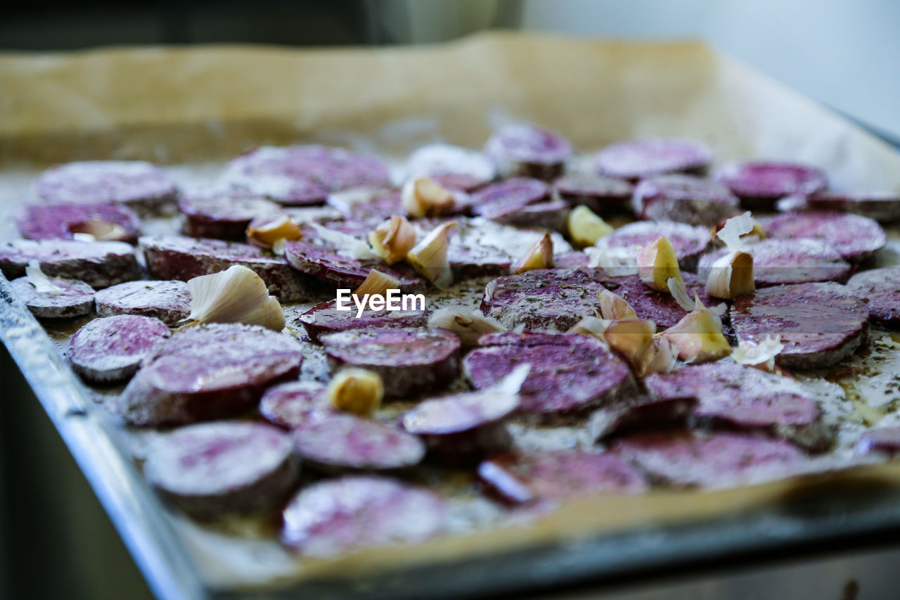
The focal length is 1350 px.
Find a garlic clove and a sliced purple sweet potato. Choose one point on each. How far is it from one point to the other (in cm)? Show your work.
Garlic clove: at (234, 299), depth ≈ 45.5 cm
Sliced purple sweet potato: at (709, 458), depth ≈ 37.6 cm
Offset in the image plane ≈ 15.1 cm
Depth offset = 45.5 - 37.6 = 7.9 cm
Straight-line distance = sqrt(offset in the image plane^2 + depth offset^2) = sqrt(15.1^2 + 7.9^2) = 17.0 cm
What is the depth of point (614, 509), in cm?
33.2
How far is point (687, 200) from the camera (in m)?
0.587
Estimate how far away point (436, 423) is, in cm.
38.3
